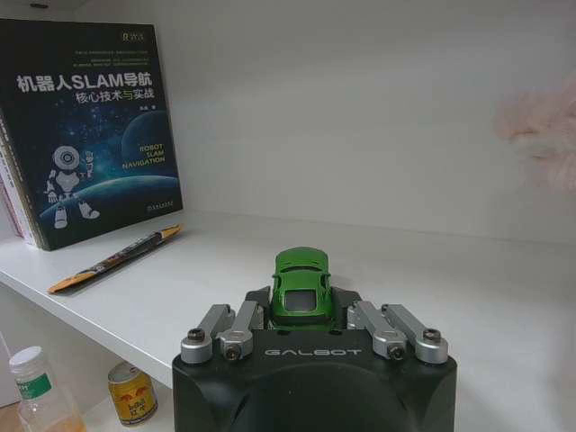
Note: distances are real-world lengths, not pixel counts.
The distance separating the spot at pixel (x=559, y=178) and the spot at pixel (x=241, y=142) is roughly 0.337 m.
A straight line from the spot at pixel (x=418, y=67) to the spot at pixel (x=175, y=238) would be 0.307 m long.
Of the spot at pixel (x=47, y=418) and the spot at pixel (x=418, y=67), the shallower in depth is the spot at pixel (x=418, y=67).
The camera is separated from the spot at pixel (x=559, y=178) by 0.152 m.
Looking through the camera, the spot at pixel (x=241, y=142) is about 0.431 m away.
The range from the camera to the spot at pixel (x=47, y=80) is 0.403 m.
